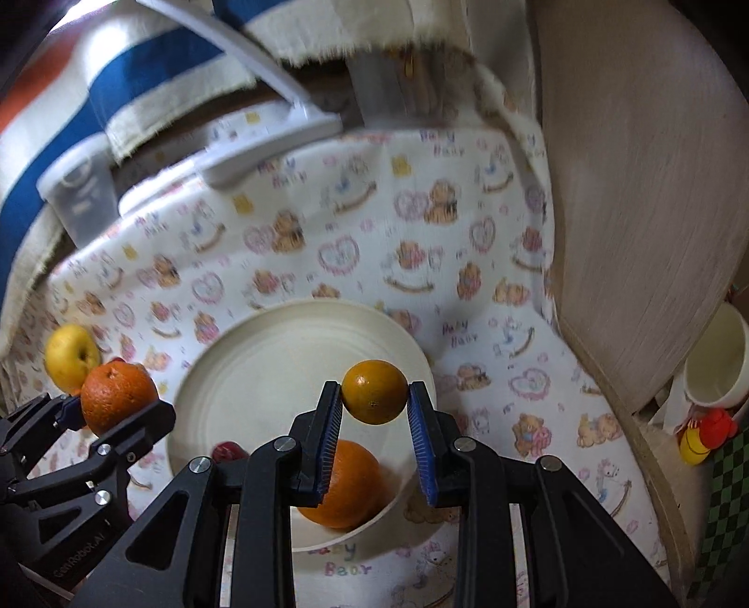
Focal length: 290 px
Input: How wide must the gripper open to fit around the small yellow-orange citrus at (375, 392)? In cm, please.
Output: ~3cm
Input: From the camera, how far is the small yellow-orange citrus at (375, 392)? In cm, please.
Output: ~11cm
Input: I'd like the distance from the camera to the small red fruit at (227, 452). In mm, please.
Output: ~151mm
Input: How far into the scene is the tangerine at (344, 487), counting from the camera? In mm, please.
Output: ~114mm
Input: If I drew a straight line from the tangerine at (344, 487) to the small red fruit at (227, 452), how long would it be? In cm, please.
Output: ~9cm
